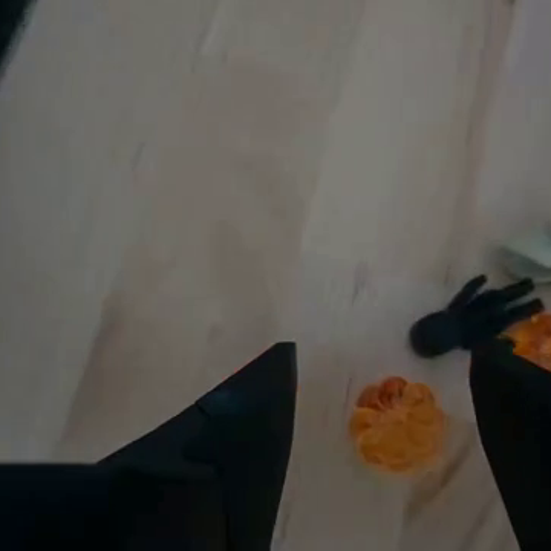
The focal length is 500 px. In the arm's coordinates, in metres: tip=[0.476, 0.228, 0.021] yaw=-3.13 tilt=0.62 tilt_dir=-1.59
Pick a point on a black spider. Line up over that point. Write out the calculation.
Black spider: at (473, 319)
Spot straight below the gripper: (367, 371)
Gap right in the picture ≈ 0.026 m
Gap up in the picture ≈ 0.013 m
Picture right, in the arm's axes = (cos(yaw), sin(yaw)) = (cos(-3.13), sin(-3.13)) = (-1.000, -0.012)
Picture up, in the arm's axes = (-sin(yaw), cos(yaw)) = (0.012, -1.000)
Move = gap right · picture right + gap up · picture up = 0.026 · (-1.000, -0.012) + 0.013 · (0.012, -1.000) = (-0.026, -0.013) m
Target = tip + move = (0.476, 0.228) + (-0.026, -0.013) = (0.450, 0.215) m
Distance to move = √((-0.026)² + (-0.013)²) = 0.029 m
Lined up before the move (within 0.02 m)? 0.029 ≥ 0.02, so no
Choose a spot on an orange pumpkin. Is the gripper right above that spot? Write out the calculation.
Orange pumpkin: at (398, 424)
Spot straight below the gripper: (367, 371)
Gap right in the picture ≈ 0.007 m
Gap up in the picture ≈ -0.013 m
Picture right, in the arm's axes = (cos(yaw), sin(yaw)) = (cos(-3.13), sin(-3.13)) = (-1.000, -0.012)
Picture up, in the arm's axes = (-sin(yaw), cos(yaw)) = (0.012, -1.000)
Move = gap right · picture right + gap up · picture up = 0.007 · (-1.000, -0.012) + (-0.013) · (0.012, -1.000) = (-0.007, 0.013) m
Target = tip + move = (0.476, 0.228) + (-0.007, 0.013) = (0.469, 0.241) m
Distance to move = √((-0.007)² + 0.013²) = 0.015 m
Lined up (within 0.02 m)? 0.015 < 0.02, so yes
